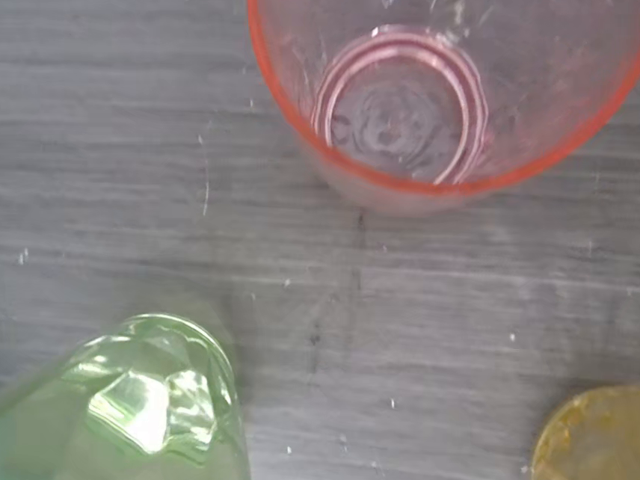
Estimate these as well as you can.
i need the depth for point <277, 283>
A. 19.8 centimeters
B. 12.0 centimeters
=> A.
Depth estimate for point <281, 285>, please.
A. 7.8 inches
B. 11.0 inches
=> A.
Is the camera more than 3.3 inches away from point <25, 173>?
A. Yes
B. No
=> A.
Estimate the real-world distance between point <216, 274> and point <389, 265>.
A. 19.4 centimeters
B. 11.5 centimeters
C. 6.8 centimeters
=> C.
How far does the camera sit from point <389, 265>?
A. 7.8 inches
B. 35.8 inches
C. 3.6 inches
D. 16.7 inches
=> A.
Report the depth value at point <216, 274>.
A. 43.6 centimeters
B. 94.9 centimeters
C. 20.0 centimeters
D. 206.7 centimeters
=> C.
